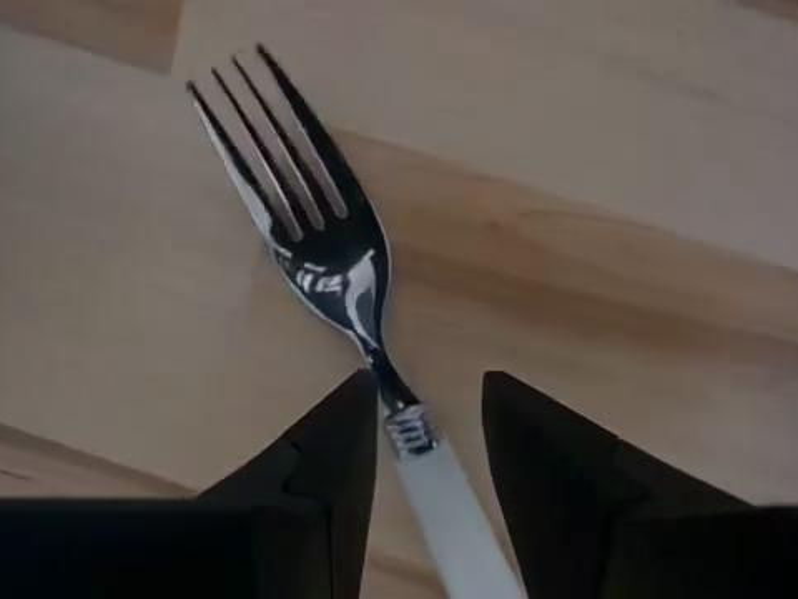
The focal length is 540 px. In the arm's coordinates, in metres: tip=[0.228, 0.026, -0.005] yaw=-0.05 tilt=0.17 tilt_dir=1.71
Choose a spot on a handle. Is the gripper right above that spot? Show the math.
Handle: pixel (434, 499)
Going straight down, the gripper lands at: (434, 382)
Error right in the picture: about 0.000 m
Error up in the picture: about -0.028 m
Picture right, in the arm's axes = (cos(yaw), sin(yaw)) = (cos(-0.05), sin(-0.05)) = (0.999, -0.050)
Picture up, in the arm's axes = (-sin(yaw), cos(yaw)) = (0.050, 0.999)
Move = error right * picture right + error up * picture up = 0.000 * (0.999, -0.050) + (-0.028) * (0.050, 0.999) = (-0.001, -0.028) m
Target = tip + move = (0.228, 0.026) + (-0.001, -0.028) = (0.227, -0.002) m
Distance to move = sqrt((-0.001)^2 + (-0.028)^2) = 0.028 m
Lined up (within 0.02 m)? 0.028 >= 0.02, so no
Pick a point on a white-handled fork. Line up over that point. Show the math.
White-handled fork: pixel (325, 248)
Going straight down, the gripper lands at: (434, 382)
Error right in the picture: about -0.023 m
Error up in the picture: about 0.030 m
Picture right, in the arm's axes = (cos(yaw), sin(yaw)) = (cos(-0.05), sin(-0.05)) = (0.999, -0.050)
Picture up, in the arm's axes = (-sin(yaw), cos(yaw)) = (0.050, 0.999)
Move = error right * picture right + error up * picture up = -0.023 * (0.999, -0.050) + 0.030 * (0.050, 0.999) = (-0.021, 0.031) m
Target = tip + move = (0.228, 0.026) + (-0.021, 0.031) = (0.207, 0.057) m
Distance to move = sqrt((-0.021)^2 + 0.031^2) = 0.037 m
Already lined up (within 0.02 m)? 0.037 >= 0.02, so no
